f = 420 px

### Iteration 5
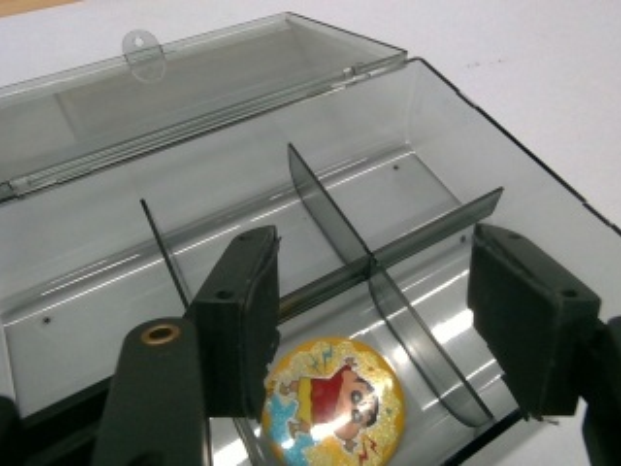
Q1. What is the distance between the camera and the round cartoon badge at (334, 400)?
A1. 130 mm

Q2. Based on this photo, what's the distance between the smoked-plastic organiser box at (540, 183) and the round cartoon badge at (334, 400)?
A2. 98 mm

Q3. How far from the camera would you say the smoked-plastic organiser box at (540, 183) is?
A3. 137 mm

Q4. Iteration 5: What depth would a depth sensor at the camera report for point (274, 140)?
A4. 165 mm


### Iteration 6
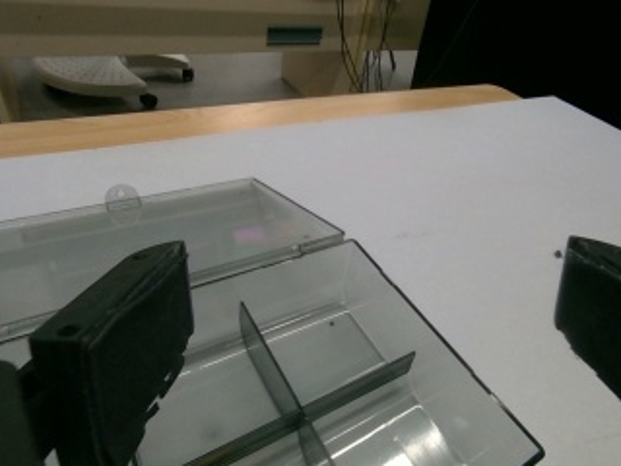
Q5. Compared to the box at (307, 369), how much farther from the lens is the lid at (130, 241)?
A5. 51 mm

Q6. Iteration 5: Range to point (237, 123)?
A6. 152 mm

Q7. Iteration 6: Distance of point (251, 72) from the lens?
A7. 2191 mm


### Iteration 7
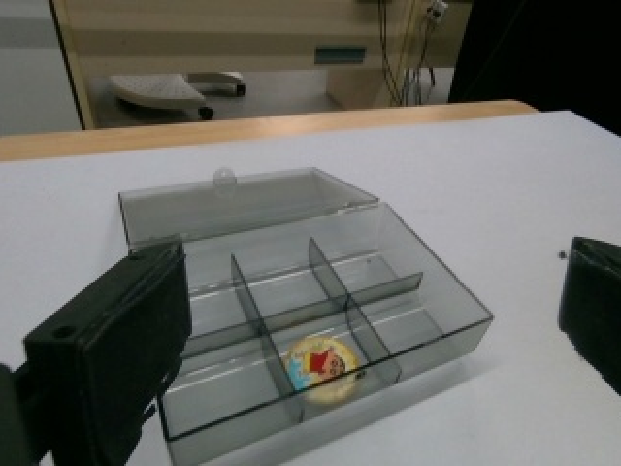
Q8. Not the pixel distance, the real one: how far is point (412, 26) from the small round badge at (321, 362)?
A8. 1636 mm

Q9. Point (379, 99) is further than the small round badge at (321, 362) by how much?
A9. 1603 mm

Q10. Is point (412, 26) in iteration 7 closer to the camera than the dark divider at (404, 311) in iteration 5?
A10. no

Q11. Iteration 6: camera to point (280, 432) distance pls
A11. 168 mm

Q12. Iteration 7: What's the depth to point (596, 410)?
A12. 246 mm

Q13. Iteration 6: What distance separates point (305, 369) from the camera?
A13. 203 mm

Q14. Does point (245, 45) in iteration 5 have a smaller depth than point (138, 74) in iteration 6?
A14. yes

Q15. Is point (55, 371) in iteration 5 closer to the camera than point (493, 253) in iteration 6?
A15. yes

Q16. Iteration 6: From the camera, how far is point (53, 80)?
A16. 1586 mm

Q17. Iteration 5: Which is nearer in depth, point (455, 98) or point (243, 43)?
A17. point (455, 98)

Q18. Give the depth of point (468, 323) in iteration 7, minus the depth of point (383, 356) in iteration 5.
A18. 113 mm

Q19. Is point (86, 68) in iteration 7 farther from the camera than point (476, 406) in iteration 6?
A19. yes

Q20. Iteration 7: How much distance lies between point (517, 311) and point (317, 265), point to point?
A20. 153 mm

